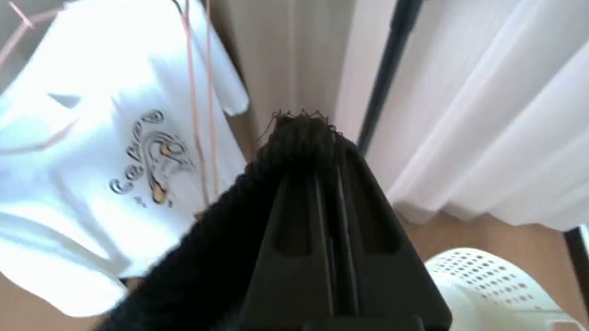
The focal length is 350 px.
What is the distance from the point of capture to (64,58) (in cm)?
41.7

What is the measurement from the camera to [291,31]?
2.205 feet

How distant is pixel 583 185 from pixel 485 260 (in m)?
0.374

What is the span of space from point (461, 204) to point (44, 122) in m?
1.282

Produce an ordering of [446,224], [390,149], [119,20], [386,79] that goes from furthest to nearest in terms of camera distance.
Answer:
[446,224], [390,149], [119,20], [386,79]

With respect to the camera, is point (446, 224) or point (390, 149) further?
point (446, 224)

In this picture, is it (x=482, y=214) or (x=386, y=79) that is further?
(x=482, y=214)

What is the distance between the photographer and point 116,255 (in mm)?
686

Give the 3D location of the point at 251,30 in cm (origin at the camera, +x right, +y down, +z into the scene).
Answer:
(-7.2, -22.7, 58.8)

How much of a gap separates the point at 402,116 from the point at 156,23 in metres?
0.574

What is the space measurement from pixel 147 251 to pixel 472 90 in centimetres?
77.9

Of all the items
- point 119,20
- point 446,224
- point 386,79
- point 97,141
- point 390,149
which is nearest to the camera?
point 386,79

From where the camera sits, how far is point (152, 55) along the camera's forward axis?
51.2 cm

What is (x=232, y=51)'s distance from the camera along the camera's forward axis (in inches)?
25.11

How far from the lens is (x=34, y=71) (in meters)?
0.398

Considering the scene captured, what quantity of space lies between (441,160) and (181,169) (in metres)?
0.713

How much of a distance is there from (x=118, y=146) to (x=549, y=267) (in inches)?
61.04

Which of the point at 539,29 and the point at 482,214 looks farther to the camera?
the point at 482,214

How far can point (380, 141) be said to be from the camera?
3.201 feet

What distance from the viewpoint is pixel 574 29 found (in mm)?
543

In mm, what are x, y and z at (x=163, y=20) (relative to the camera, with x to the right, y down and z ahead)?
(-187, -206, 498)

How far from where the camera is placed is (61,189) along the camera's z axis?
492mm

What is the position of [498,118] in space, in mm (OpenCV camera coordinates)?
(454, -105, 771)
